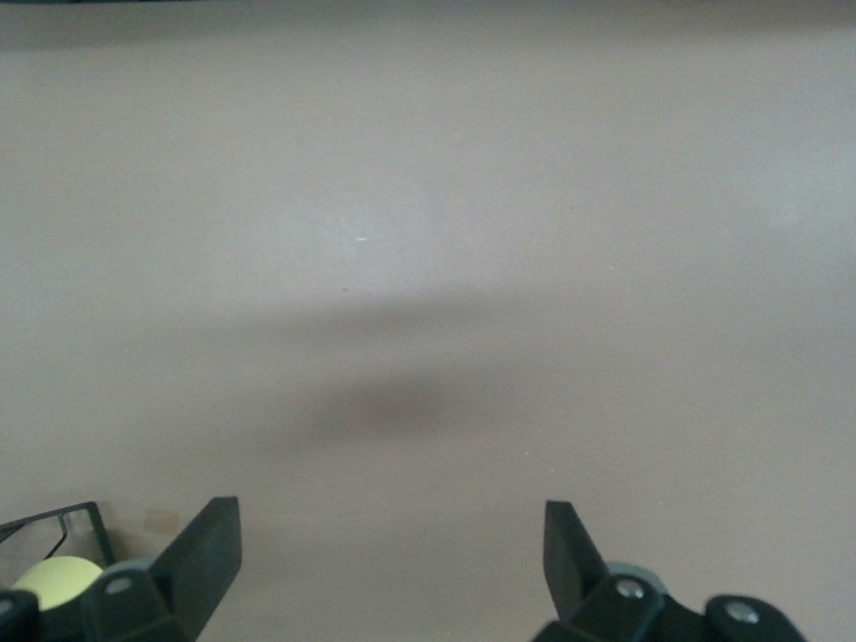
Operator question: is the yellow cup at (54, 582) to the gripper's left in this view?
Yes.

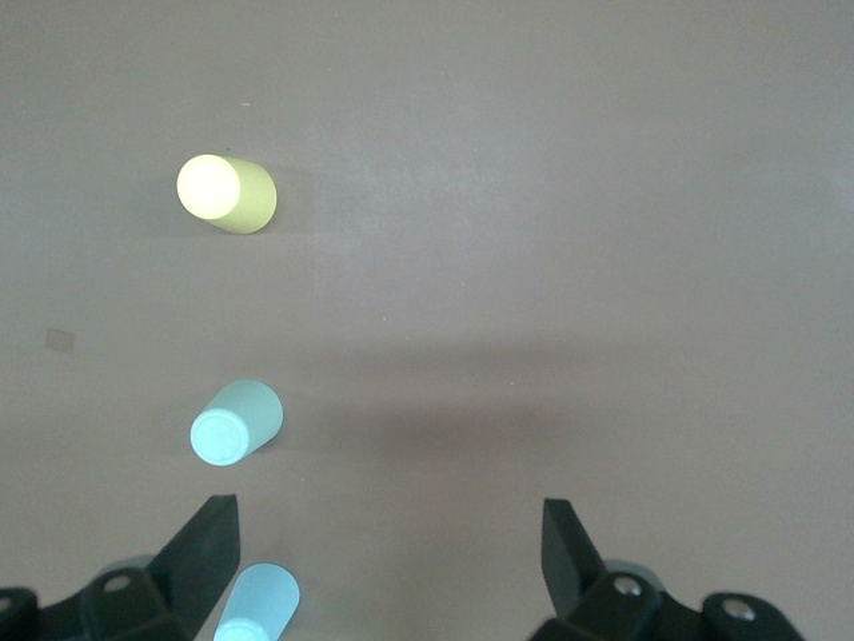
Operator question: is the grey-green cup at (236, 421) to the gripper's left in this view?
Yes.

